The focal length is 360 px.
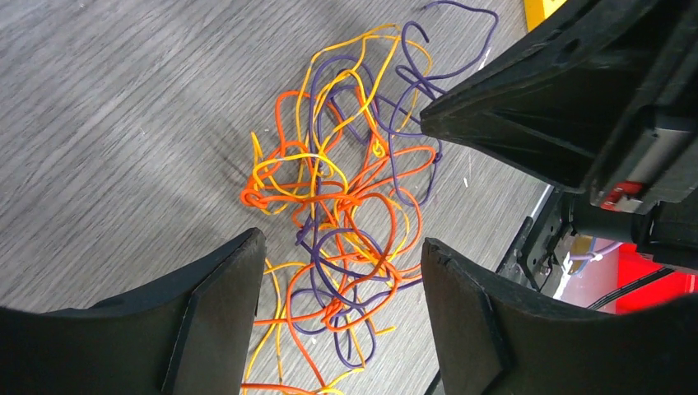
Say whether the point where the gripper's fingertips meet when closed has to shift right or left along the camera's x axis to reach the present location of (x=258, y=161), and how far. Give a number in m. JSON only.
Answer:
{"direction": "left", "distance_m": 0.041}

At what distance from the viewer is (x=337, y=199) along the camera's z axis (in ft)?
0.64

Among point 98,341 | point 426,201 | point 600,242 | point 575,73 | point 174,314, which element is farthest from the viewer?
point 600,242

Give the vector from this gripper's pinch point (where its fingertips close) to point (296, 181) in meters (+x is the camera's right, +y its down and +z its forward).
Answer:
(-0.024, -0.027, 0.037)

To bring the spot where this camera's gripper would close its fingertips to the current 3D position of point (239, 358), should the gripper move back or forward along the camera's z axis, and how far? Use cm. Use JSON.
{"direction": "back", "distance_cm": 3.3}

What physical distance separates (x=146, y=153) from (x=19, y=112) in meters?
0.04

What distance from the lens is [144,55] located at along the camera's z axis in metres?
0.14

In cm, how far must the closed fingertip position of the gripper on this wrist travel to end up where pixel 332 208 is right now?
5.2

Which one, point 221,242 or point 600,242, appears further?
point 600,242

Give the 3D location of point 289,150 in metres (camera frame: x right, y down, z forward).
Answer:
(-0.030, -0.025, 0.181)

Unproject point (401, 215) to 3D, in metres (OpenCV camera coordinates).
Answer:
(0.035, 0.011, 0.237)

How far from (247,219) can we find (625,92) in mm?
161

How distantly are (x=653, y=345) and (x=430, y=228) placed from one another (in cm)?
21.7

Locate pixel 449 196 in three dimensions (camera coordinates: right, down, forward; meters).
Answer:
(0.074, -0.002, 0.263)

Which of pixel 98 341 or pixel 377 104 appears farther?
pixel 377 104

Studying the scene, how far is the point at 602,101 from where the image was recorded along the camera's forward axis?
0.13 metres

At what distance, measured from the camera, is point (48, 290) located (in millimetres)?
132

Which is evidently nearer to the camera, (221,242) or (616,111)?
(616,111)

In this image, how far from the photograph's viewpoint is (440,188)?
256 millimetres

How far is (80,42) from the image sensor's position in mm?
127

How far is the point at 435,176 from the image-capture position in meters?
0.25

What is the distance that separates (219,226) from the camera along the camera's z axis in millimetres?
166

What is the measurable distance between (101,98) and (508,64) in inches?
6.29

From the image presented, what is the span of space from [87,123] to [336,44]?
120mm

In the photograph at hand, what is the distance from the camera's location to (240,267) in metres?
0.12

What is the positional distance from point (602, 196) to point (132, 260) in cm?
19.3

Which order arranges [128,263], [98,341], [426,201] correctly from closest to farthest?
[98,341] < [128,263] < [426,201]
